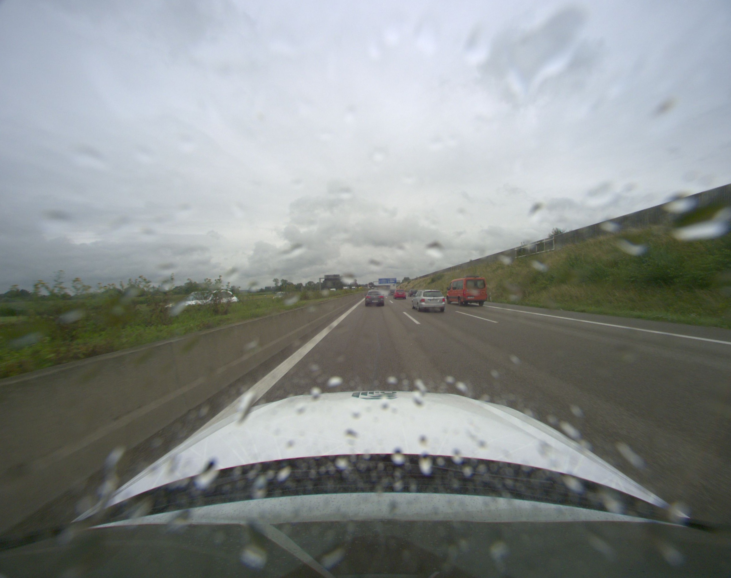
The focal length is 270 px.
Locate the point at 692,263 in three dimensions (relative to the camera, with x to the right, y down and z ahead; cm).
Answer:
(1777, -128, 1511)

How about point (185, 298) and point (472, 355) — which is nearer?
point (472, 355)

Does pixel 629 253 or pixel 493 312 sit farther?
pixel 629 253

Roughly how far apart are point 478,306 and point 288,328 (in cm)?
1876

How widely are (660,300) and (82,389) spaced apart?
74.9 feet

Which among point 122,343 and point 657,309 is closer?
point 122,343

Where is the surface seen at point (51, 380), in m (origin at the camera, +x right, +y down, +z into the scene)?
(-2.52, 0.72, 2.16)

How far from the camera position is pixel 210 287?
7.53 metres

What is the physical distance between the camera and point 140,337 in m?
3.58

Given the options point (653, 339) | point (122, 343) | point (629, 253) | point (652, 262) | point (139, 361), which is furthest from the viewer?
point (629, 253)

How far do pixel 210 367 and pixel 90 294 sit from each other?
245cm

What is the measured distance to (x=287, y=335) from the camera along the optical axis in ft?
25.1

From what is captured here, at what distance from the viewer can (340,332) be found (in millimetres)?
9649

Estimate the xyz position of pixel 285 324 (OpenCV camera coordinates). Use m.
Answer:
(-2.36, 1.03, 7.60)

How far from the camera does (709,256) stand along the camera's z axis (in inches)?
526

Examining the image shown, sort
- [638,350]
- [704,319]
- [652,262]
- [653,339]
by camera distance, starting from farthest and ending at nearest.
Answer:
[652,262] > [704,319] > [653,339] > [638,350]

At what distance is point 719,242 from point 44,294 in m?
24.7

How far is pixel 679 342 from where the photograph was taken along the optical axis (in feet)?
23.6

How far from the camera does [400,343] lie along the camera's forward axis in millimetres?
7618

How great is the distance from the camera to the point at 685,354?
5924 mm

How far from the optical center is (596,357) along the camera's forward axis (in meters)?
5.81

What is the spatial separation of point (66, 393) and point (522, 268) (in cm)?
4421

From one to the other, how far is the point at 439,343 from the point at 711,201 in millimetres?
27865
